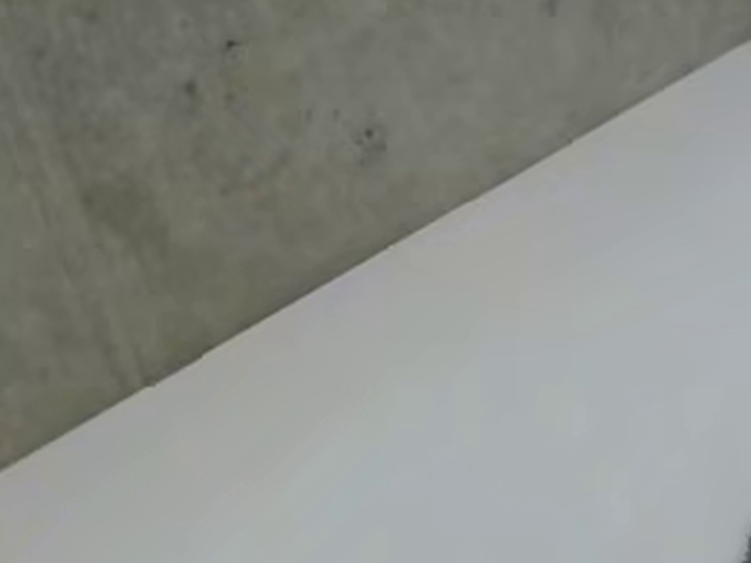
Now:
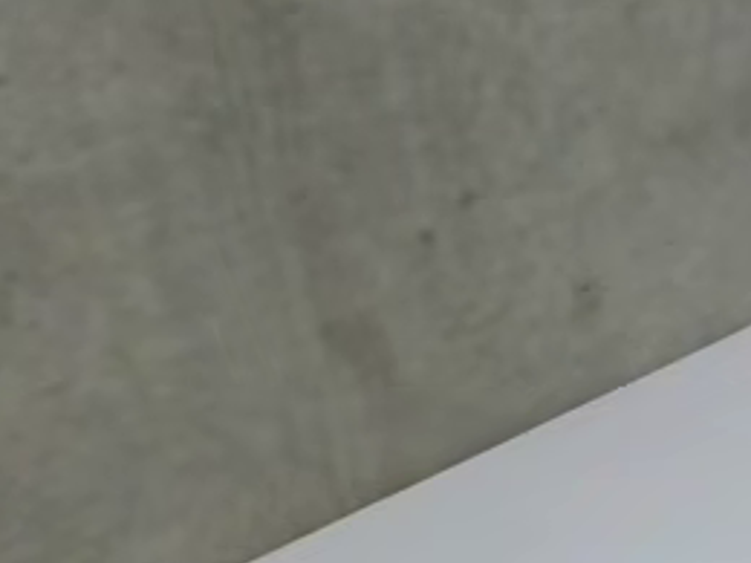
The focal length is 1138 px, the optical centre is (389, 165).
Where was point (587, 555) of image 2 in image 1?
[385, 390]
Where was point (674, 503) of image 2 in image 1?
[472, 328]
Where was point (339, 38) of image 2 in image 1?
out of view
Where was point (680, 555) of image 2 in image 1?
[480, 374]
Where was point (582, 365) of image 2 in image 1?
[372, 213]
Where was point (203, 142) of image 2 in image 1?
out of view
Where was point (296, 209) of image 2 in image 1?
[36, 65]
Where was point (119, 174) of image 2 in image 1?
out of view
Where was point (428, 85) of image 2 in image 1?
out of view
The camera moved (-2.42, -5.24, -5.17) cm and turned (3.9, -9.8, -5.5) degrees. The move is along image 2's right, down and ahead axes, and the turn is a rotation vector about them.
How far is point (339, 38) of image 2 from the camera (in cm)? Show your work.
Same point in image 1: out of view, so can't triangulate
Depth ≈ 72.3 cm
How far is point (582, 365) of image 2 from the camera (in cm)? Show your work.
Same point in image 1: (372, 213)
Lens distortion: small
Without the rotation = (372, 213) rotated by (-3.9, 9.8, 5.5) degrees = (560, 300)
Parallax in y = 300 − 365 = -65 px
Pixels from centre = 300 − 165 = 135 px
Depth = (focal length × move down − pixels from centre × move ahead) ÷ parallax = (1138 × (-5.24) − 135 × (-5.17)) ÷ (-65) = (-5963.12 − (-697.95)) ÷ (-65) = -5265.17 ÷ (-65) = 81.0 cm
